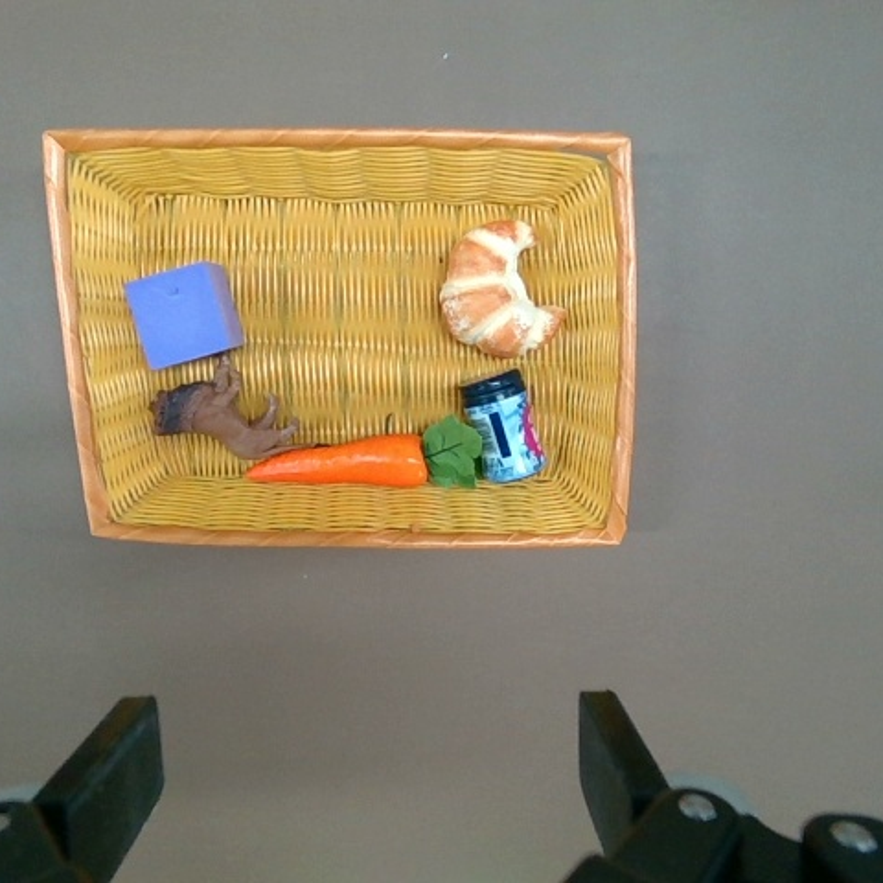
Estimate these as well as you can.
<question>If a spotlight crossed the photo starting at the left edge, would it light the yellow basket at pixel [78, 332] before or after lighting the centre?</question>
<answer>Before</answer>
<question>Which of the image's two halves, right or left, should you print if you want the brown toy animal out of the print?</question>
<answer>Right</answer>
